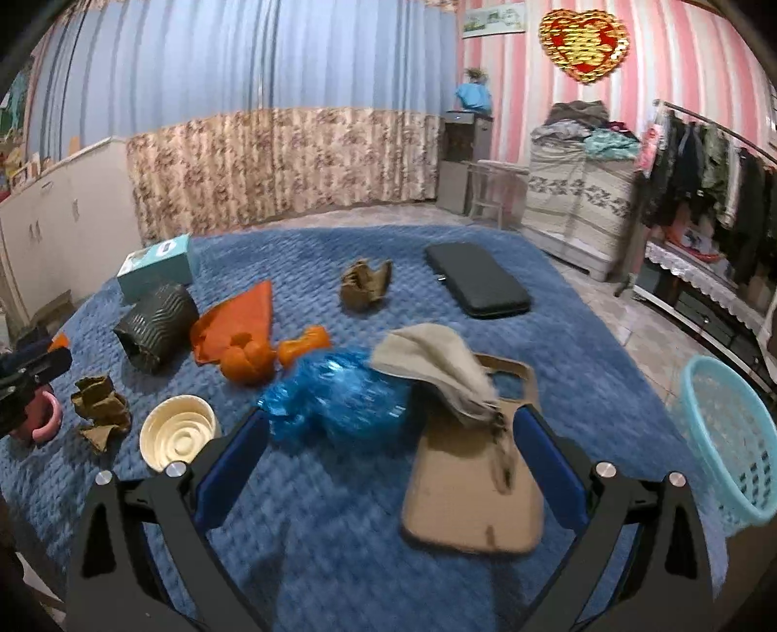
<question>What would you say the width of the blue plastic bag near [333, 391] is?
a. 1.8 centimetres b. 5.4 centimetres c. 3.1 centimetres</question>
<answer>b</answer>
